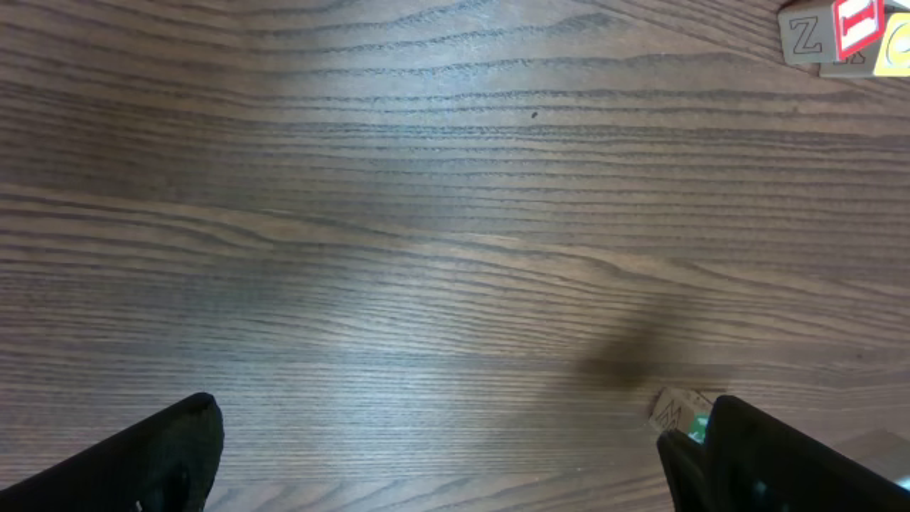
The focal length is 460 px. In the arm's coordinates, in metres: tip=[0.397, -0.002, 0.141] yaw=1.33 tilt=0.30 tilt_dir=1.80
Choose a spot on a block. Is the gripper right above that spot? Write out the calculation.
Block: at (829, 29)
Spot straight below the gripper: (376, 232)
Offset right in the image ≈ 0.225 m
Offset up in the image ≈ 0.100 m
Image right, in the arm's axes = (cos(yaw), sin(yaw)) = (cos(1.33), sin(1.33)) = (0.238, 0.971)
Image up, in the arm's axes = (-sin(yaw), cos(yaw)) = (-0.971, 0.238)
Move = offset right × image right + offset up × image up = 0.225 × (0.238, 0.971) + 0.100 × (-0.971, 0.238) = (-0.044, 0.242) m
Goal = tip + move = (0.397, -0.002) + (-0.044, 0.242) = (0.353, 0.240) m
Length of the move = √((-0.044)² + 0.242²) = 0.246 m
Lined up (within 0.02 m)? 0.246 ≥ 0.02, so no
